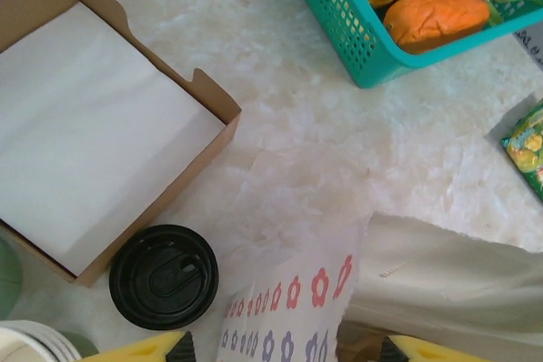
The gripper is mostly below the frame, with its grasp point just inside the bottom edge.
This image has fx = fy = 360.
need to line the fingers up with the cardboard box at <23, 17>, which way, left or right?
left
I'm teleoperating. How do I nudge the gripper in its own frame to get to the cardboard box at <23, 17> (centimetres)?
left: 23.9 / up: 9.7 / forward: 29.7
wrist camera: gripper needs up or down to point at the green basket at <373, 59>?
up
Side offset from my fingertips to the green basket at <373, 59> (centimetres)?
right: 9.3
